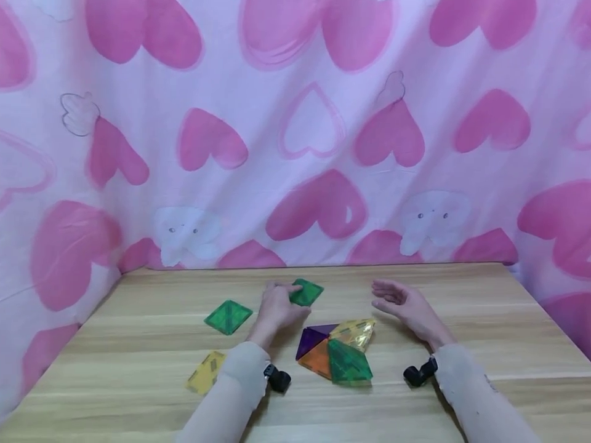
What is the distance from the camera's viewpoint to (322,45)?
50.7 centimetres

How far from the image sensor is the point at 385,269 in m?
0.74

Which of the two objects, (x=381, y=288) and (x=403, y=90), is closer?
(x=403, y=90)

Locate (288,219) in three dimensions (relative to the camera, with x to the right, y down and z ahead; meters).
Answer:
(-0.017, -0.006, 0.690)

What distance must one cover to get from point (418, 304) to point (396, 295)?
86 millimetres

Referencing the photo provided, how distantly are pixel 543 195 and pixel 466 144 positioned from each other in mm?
220

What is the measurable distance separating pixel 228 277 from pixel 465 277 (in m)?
0.59

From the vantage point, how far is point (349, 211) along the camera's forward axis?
2.278ft

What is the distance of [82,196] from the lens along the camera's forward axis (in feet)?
1.90

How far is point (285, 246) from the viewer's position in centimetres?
73.3

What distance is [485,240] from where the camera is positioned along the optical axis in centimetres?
71.0

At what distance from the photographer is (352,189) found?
2.199 feet

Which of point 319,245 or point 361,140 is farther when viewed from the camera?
point 319,245

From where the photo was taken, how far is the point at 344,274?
739mm

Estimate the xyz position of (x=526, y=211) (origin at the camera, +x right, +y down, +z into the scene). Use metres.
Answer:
(0.552, -0.027, 0.649)

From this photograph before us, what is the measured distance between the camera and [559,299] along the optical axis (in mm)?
597

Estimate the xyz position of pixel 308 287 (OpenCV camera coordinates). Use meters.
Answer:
(0.031, 0.179, 0.694)

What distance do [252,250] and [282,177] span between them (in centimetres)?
22.6

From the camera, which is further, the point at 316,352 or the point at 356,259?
the point at 356,259

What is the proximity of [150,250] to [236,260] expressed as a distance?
0.695 feet

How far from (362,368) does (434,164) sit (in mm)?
485
